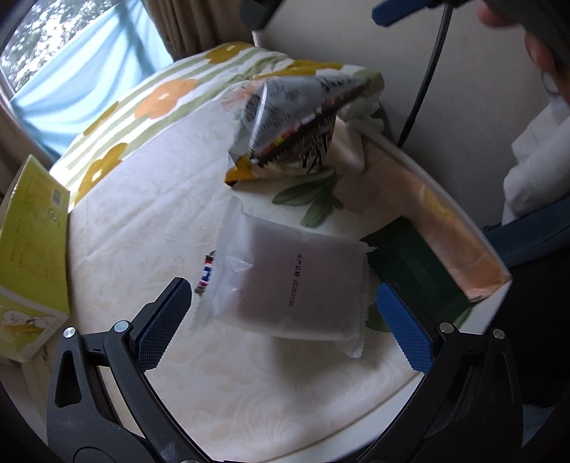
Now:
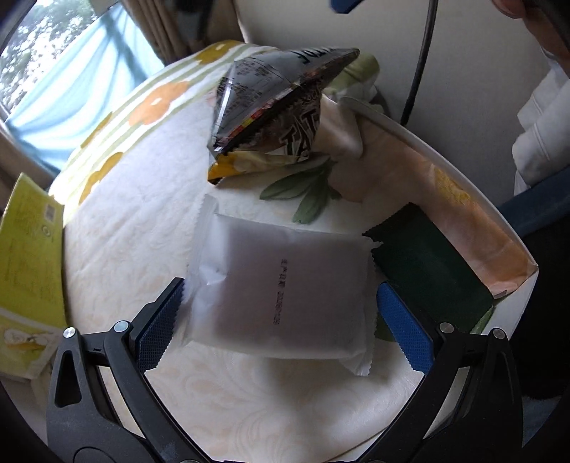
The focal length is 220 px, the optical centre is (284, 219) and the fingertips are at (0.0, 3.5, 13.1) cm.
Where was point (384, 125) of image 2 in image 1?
[385, 148]
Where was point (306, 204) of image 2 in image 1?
[313, 211]
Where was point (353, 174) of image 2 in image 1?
[355, 188]
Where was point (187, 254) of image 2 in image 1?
[202, 247]
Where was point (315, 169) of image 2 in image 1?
[322, 181]
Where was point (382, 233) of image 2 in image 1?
[377, 239]
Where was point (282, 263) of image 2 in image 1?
[297, 257]
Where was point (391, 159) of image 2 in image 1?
[389, 177]
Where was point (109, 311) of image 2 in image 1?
[118, 297]
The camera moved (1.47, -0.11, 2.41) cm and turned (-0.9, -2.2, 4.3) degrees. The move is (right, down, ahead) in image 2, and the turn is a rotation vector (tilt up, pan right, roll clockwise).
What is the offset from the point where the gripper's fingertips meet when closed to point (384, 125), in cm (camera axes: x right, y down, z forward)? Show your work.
In image 1: (385, 148)
Lens distortion: too large to triangulate
Depth ≈ 13.9 cm
Right of the camera ≈ 7.3 cm
Down from the camera ≈ -6.9 cm
From the fingertips = (right, down, depth) - fingertips = (7.3, -6.9, 13.9) - (0.0, 3.5, 13.1) = (7.3, -10.4, 0.8) cm
Is that point where the fingertips would close? no
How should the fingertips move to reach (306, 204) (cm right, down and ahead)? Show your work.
In image 1: (313, 211)
Lens distortion: small
Corrected for the turn = (313, 211) rotated by (0.9, 2.2, -4.3) degrees = (321, 205)
Shift in x = 321 - 306 = 15 px
Pixels from centre = 321 - 284 = 37 px
Depth = (focal length * move right - pixels from centre * move ahead) / shift = (220 * 1.47 - 37 * 2.41) / 15 = (323.4 - 89.17) / 15 = 234.23 / 15 = 15.6 cm
Right of the camera = (x - centre x) * depth / focal length = (306 - 284) * 15.6 / 220 = 1.6 cm
Down from the camera = (y - centre y) * depth / focal length = (204 - 219) * 15.6 / 220 = -1.1 cm
From the fingertips = (right, down, depth) - fingertips = (1.6, -1.1, 15.6) - (0.0, 3.5, 13.1) = (1.6, -4.6, 2.5) cm
Is that point where the fingertips would close? no
